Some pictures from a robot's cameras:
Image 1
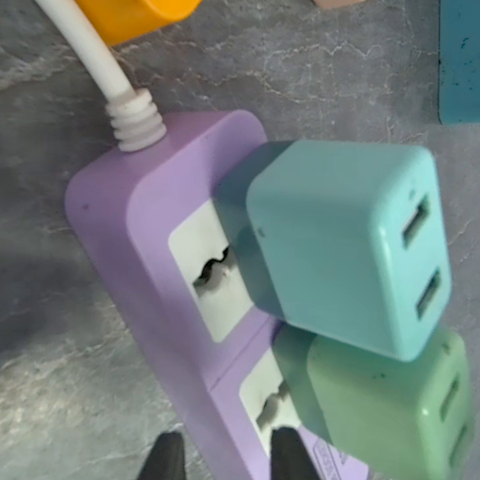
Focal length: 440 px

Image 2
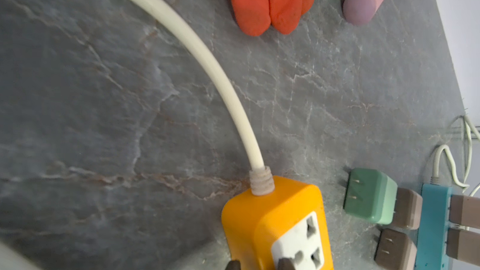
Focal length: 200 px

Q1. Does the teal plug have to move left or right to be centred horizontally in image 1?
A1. left

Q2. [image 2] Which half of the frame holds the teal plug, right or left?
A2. right

